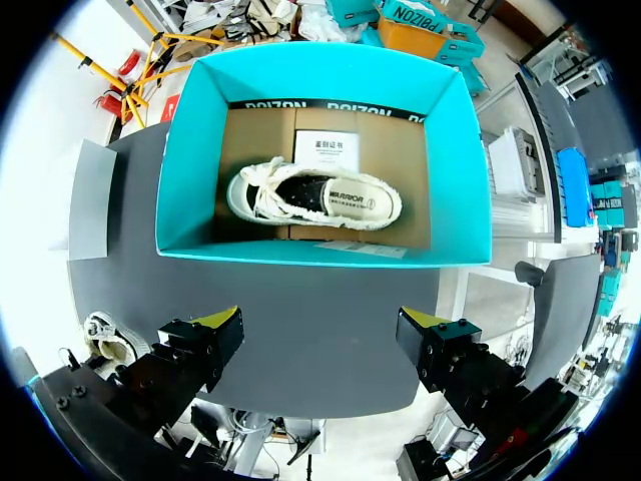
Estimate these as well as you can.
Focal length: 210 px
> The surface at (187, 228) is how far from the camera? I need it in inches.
10.1 in
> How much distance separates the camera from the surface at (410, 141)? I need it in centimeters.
34.2 cm
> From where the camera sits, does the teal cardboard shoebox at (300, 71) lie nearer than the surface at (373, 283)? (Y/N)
Y
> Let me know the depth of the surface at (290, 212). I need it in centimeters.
24.9 cm
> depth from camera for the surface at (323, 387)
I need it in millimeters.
354 mm
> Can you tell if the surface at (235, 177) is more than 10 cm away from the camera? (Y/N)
Y
